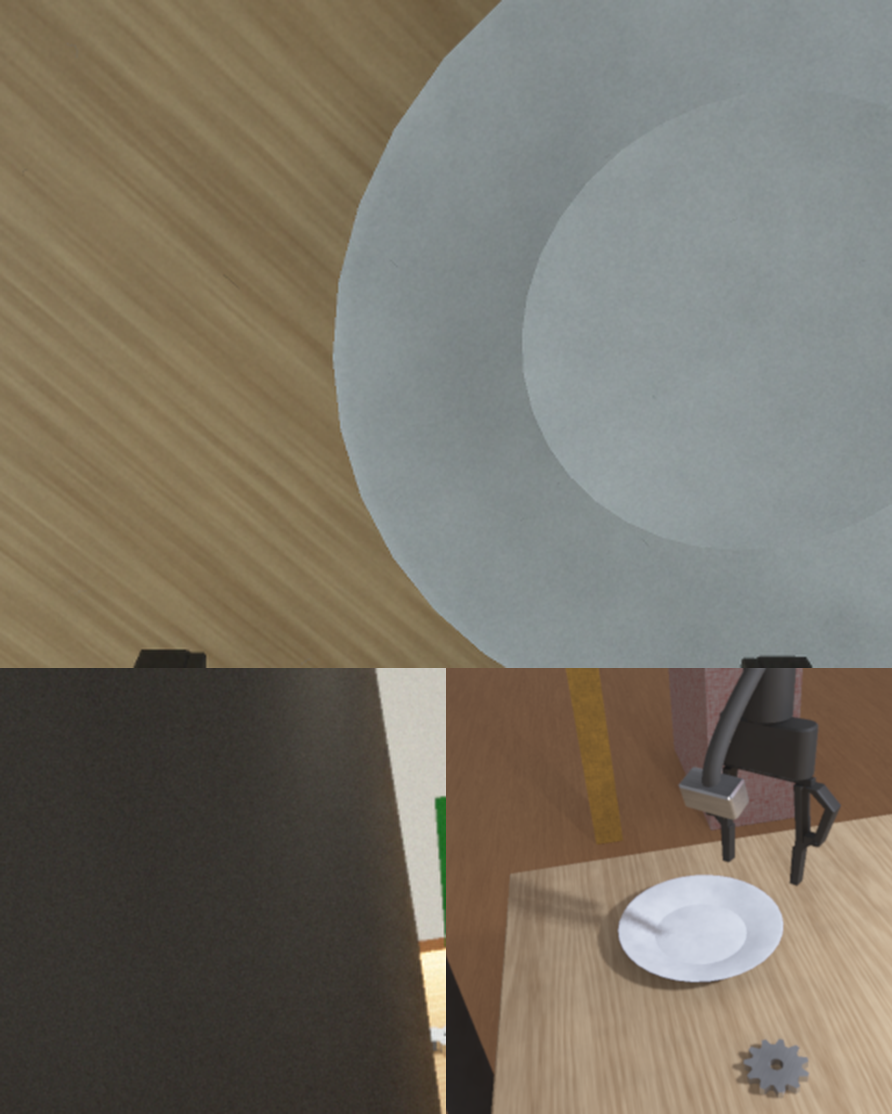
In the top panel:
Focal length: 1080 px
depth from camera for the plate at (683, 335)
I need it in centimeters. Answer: approx. 22.8 centimeters
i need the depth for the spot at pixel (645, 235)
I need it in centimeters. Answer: approx. 22.1 centimeters
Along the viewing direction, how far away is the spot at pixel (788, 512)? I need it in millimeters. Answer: approx. 243 millimeters
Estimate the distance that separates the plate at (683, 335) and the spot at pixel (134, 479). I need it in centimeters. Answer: approx. 12.4 centimeters
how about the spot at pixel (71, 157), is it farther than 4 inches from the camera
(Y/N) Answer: Y
